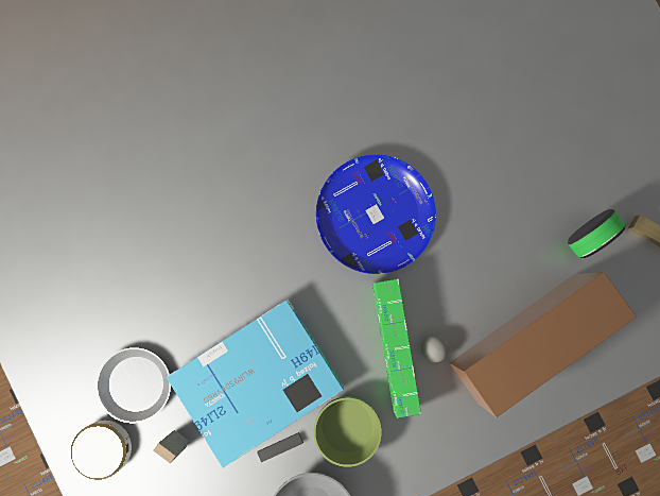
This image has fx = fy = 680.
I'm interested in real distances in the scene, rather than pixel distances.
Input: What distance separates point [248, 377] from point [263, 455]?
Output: ~13.0cm
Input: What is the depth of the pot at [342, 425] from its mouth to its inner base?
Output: ~4.4cm
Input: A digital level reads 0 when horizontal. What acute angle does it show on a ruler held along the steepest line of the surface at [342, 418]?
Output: ~0°
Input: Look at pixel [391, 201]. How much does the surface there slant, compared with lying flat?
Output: ~0°
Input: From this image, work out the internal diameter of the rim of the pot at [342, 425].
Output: ~9.6cm
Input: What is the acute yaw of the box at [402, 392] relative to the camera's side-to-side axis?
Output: ~81°
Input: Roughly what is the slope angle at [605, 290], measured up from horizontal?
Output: ~0°
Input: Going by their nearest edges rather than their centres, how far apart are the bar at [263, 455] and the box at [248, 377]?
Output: ~1.2cm
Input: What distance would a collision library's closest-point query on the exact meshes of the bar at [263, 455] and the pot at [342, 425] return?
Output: ~2.7cm
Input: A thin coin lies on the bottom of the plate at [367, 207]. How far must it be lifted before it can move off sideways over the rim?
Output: ~2.2cm
